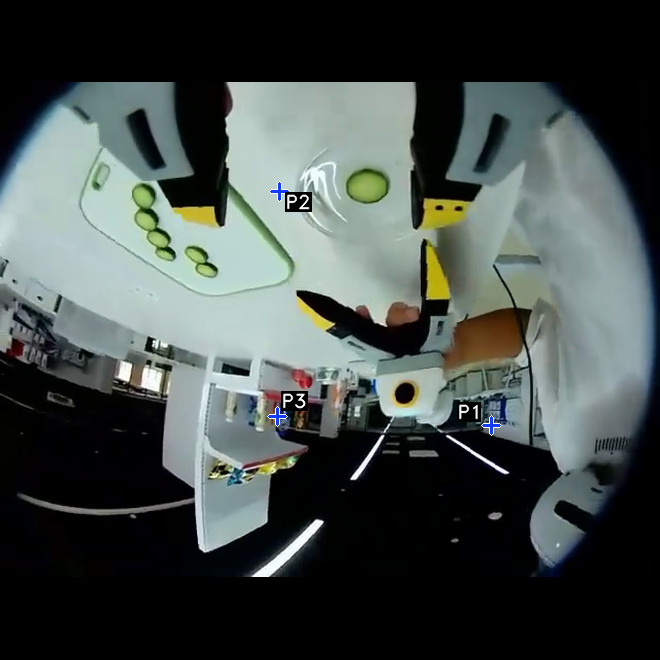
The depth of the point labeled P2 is 6.1 inches.
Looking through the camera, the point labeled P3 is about 44.5 inches away.
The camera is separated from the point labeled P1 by 177.2 inches.
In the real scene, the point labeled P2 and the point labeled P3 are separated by 45.7 inches, point to point.
